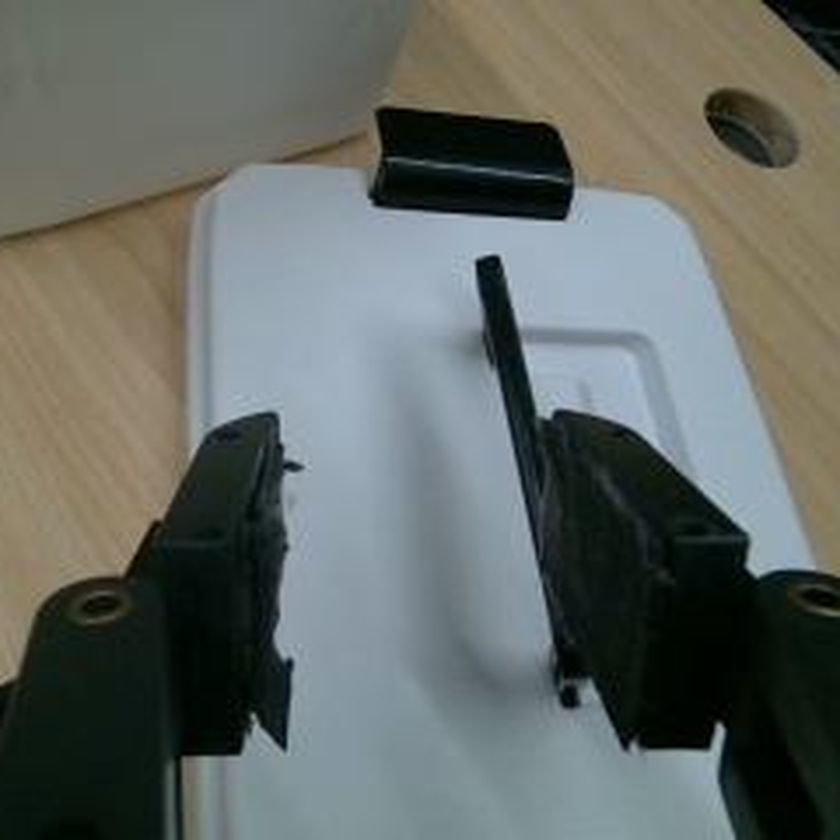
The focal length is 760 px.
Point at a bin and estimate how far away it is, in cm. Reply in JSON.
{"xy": [120, 85], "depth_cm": 20.5}
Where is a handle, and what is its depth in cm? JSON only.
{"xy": [505, 348], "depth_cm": 21.4}
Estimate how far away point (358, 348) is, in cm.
22.2
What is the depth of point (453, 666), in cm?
18.8
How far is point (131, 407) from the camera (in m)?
0.223
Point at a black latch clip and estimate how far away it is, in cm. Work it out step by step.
Location: (470, 162)
Edge pixels: (469, 212), (477, 118)
Apparent span = √((477 − 469)² + (212 − 118)²) = 94 px
True span ≈ 3.1 cm
Depth = focal length × true span / apparent span = 760 × 3.1 / 94 = 25.1 cm
